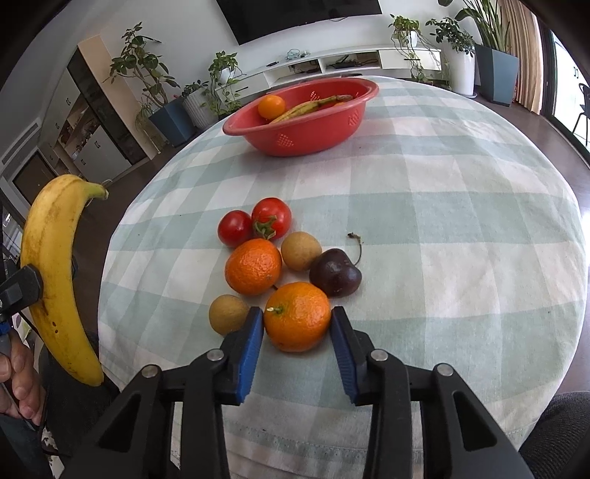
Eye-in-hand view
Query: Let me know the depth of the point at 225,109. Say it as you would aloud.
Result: one thousand seven hundred ninety-one millimetres
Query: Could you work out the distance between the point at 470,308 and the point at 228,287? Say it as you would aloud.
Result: one hundred sixty-seven millimetres
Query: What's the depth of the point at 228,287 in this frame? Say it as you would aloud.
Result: one hundred sixty-six millimetres
